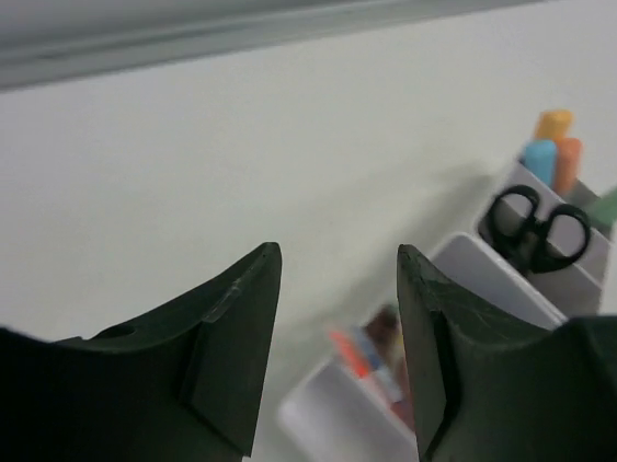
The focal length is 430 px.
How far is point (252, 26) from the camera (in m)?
0.435
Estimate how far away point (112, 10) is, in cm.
41.1
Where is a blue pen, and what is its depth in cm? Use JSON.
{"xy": [539, 154], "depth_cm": 31.0}
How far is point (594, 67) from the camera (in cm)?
49.3
